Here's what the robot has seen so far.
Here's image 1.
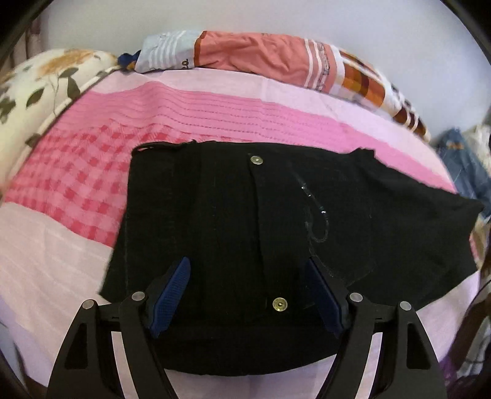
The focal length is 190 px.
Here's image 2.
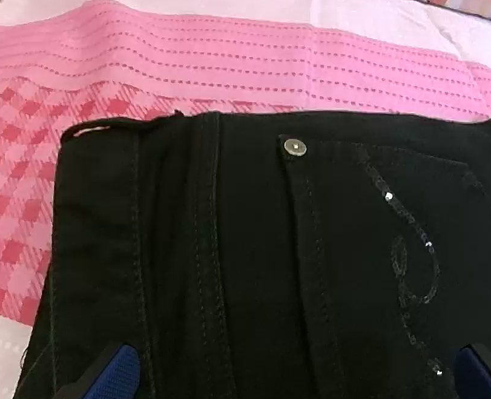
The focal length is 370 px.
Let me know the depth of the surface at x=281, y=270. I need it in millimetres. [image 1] around 116 mm
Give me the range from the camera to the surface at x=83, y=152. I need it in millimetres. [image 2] around 145 mm
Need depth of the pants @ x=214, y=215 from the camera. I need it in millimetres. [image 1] around 126 mm
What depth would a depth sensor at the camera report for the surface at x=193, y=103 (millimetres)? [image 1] around 250 mm
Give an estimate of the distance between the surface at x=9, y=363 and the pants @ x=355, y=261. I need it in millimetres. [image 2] around 154 mm
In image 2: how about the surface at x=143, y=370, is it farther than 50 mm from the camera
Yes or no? yes
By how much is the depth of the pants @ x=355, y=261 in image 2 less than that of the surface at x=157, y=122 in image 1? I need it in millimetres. 69 mm
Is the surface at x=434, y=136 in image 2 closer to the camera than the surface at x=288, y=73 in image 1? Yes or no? yes
